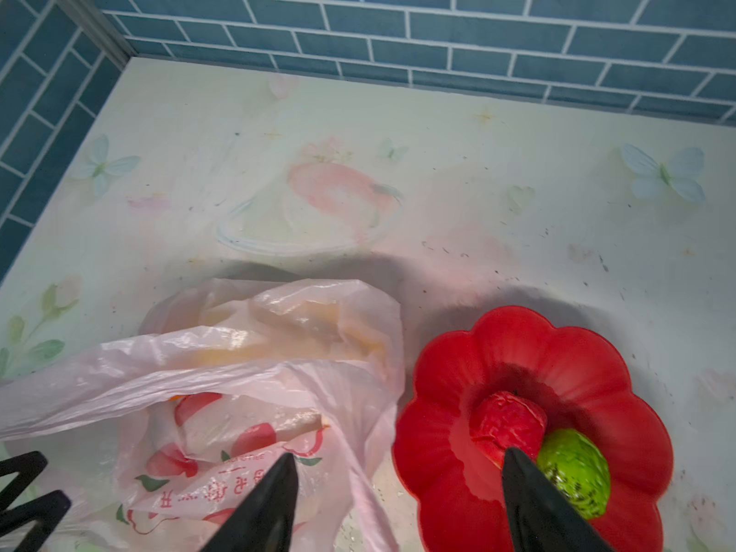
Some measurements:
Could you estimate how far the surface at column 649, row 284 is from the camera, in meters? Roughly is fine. 0.35 meters
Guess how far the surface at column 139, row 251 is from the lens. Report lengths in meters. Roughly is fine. 0.49 meters
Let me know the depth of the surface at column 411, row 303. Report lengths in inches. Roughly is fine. 15 inches
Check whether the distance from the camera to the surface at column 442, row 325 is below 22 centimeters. No
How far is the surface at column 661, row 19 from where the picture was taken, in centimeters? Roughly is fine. 35 centimeters
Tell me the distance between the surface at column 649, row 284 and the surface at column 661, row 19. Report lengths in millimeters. 293 millimeters
